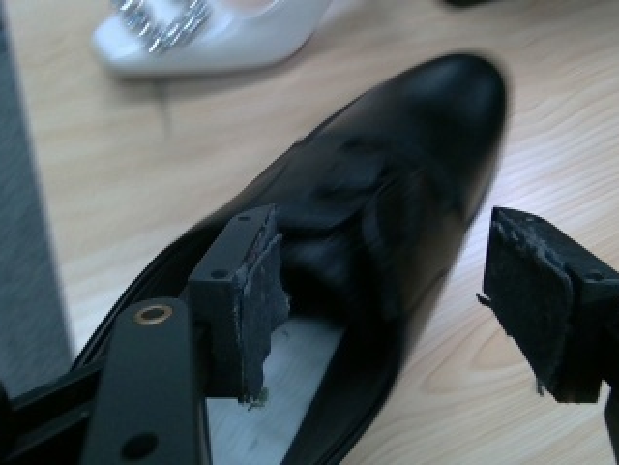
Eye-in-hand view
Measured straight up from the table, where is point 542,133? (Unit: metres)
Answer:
It's 0.000 metres up.
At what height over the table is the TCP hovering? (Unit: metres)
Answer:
The drop is 0.108 metres.
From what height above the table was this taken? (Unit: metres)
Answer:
It's 0.209 metres up.
